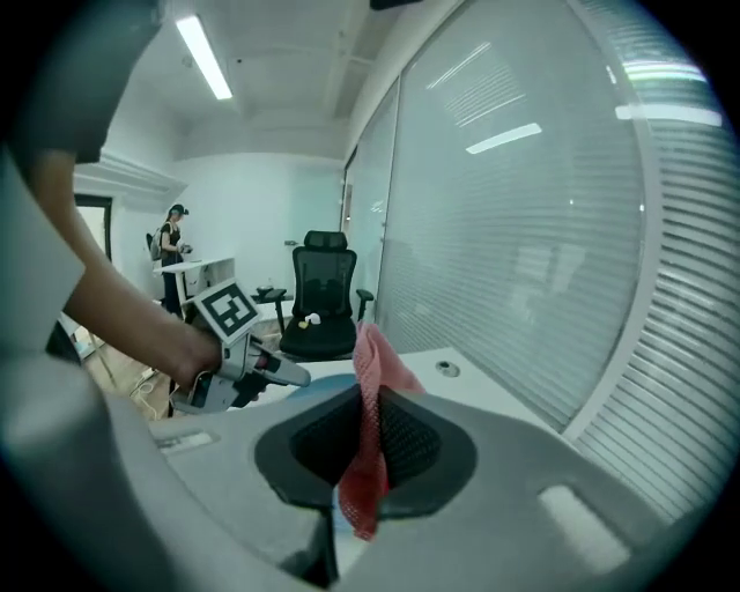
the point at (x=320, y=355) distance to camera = 100.2 cm
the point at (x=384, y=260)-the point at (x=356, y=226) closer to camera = the point at (x=384, y=260)
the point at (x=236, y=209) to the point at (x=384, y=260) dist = 281.0 cm
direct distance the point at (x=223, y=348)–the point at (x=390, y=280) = 92.8 cm
